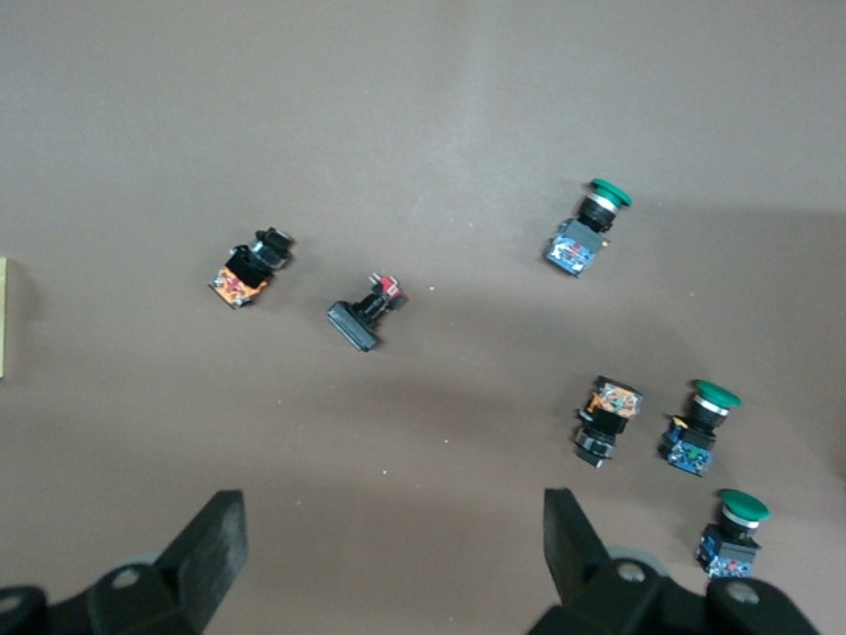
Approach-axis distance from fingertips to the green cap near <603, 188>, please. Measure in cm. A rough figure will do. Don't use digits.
twenty-seven centimetres
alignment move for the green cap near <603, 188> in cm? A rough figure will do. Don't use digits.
sixteen centimetres right, then fourteen centimetres up
